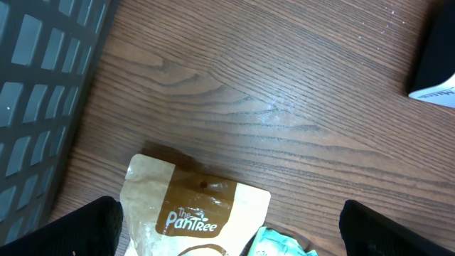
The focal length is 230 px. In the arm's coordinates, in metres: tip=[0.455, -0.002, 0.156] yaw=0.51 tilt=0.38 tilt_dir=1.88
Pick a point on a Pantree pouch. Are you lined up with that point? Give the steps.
Pantree pouch: pixel (195, 212)
Where the gripper would land: (216, 147)
Gap right in the image ≈ -0.022 m
Gap up in the image ≈ -0.060 m
Image right, in the arm's axes = (cos(yaw), sin(yaw)) = (cos(0.51), sin(0.51)) = (0.873, 0.488)
Image up, in the arm's axes = (-sin(yaw), cos(yaw)) = (-0.488, 0.873)
Move = gap right × image right + gap up × image up = -0.022 × (0.873, 0.488) + (-0.060) × (-0.488, 0.873) = (0.010, -0.063) m
New position = tip + move = (0.455, -0.002) + (0.010, -0.063) = (0.465, -0.065) m
Length of the move = √(0.010² + (-0.063)²) = 0.064 m
Lined up (within 0.02 m)? 0.064 ≥ 0.02, so no
